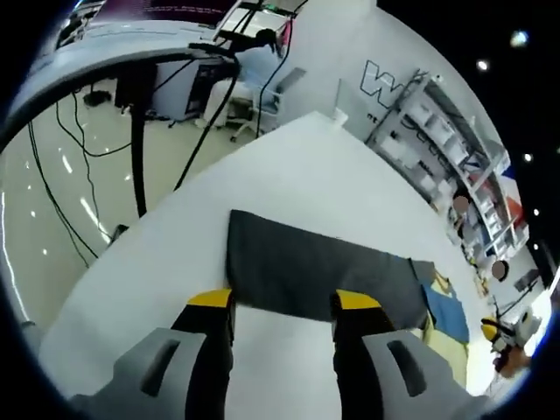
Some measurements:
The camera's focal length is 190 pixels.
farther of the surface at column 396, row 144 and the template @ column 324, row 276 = surface at column 396, row 144
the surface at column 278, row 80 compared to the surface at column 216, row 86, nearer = surface at column 216, row 86
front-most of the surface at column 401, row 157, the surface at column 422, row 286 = surface at column 422, row 286
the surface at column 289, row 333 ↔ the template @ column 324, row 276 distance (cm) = 7
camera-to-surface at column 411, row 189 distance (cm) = 85
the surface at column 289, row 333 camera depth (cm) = 12
